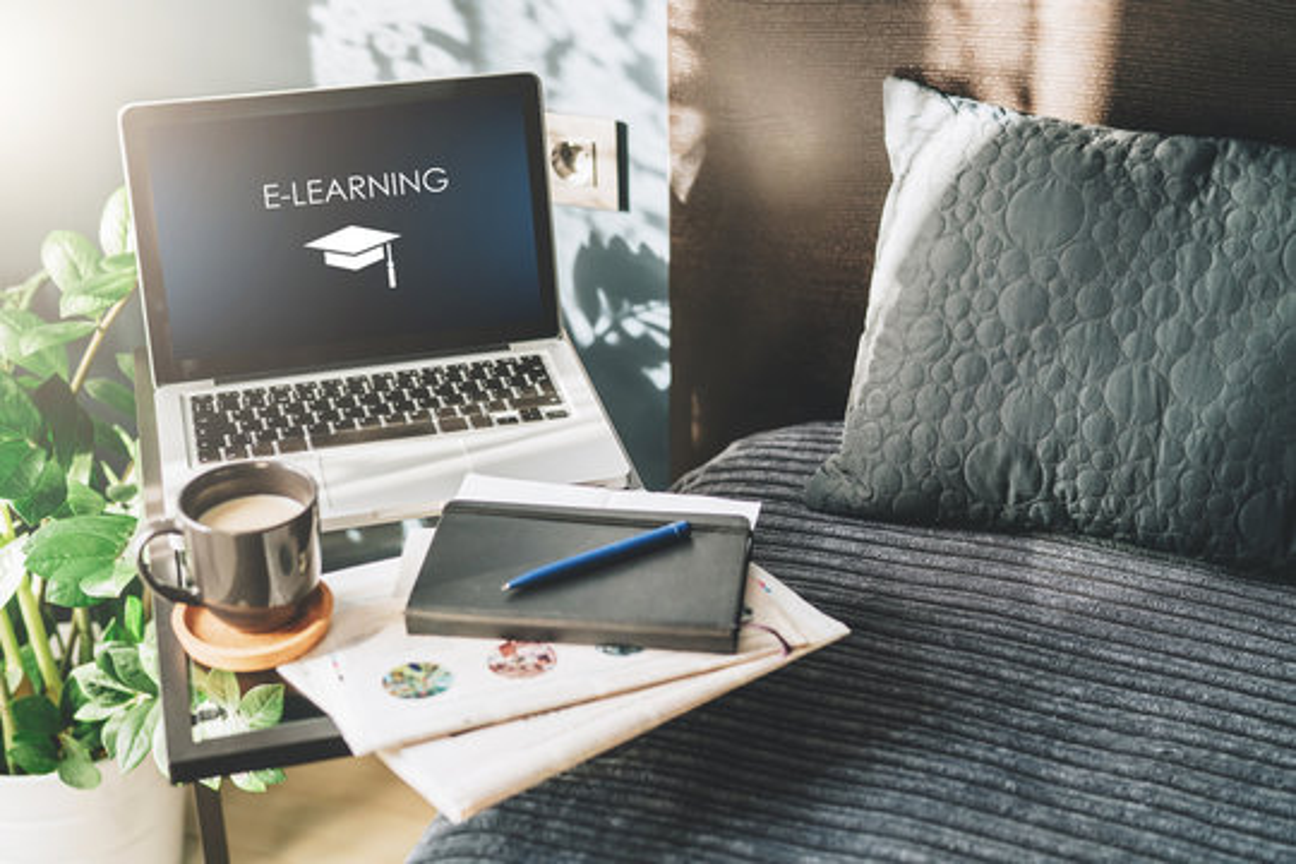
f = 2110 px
Query: closer to camera: the laptop near x=361, y=291 or the black notebook near x=584, y=598?
Result: The black notebook.
Query: What's the real length of the blue pen near x=603, y=555, longest dimension? In m, please.
Result: About 0.13 meters.
Query: need width of the black coffee mug near x=243, y=543
In m, please.
Result: About 0.10 meters.
Query: Could you work out the distance between the laptop keyboard near x=373, y=409 and the laptop near x=361, y=291? In m, please.
Result: About 0.12 meters.
Query: How far should the jaws open to grab the blue pen near x=603, y=555? In m, please.
Result: About 0.01 meters.
Query: I need the length of the newspaper near x=514, y=685. In m, please.
Result: About 0.33 meters.
Query: Which thing is bigger actually, the laptop keyboard near x=373, y=409 or the black notebook near x=584, y=598?
Result: The laptop keyboard.
